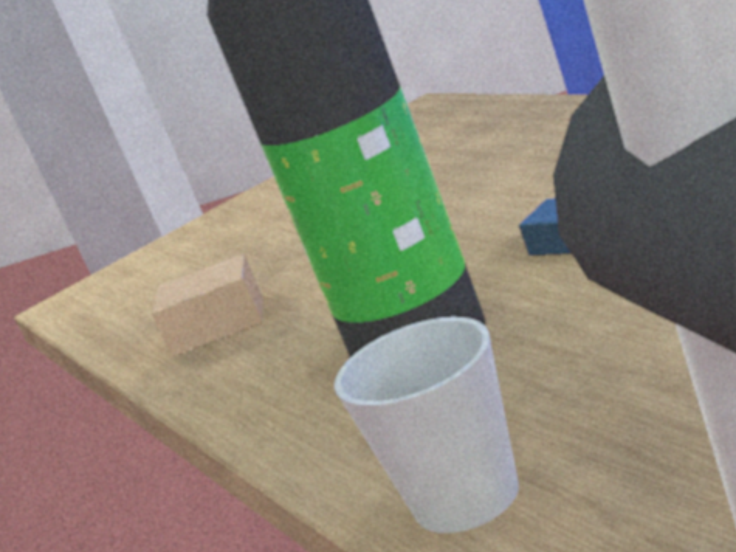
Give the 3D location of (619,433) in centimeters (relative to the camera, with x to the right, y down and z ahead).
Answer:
(12.0, 7.5, 57.3)

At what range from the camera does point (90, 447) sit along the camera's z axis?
7.997ft

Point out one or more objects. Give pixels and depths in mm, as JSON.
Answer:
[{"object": "cup", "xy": [437, 425], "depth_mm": 516}, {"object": "box", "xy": [208, 306], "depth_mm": 863}]

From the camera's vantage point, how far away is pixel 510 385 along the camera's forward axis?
2.145ft

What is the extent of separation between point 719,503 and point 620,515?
41 mm

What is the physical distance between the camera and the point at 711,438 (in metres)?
0.340

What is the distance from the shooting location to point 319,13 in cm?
63.4

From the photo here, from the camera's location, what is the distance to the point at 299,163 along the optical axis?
0.666m

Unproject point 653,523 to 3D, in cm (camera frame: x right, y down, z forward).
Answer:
(11.9, 10.3, 50.3)

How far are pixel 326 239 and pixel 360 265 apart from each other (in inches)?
0.97

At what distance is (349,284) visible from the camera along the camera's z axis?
2.273 ft

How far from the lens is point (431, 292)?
69.5 cm

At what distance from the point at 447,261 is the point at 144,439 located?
1778 millimetres

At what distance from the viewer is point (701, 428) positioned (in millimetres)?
553
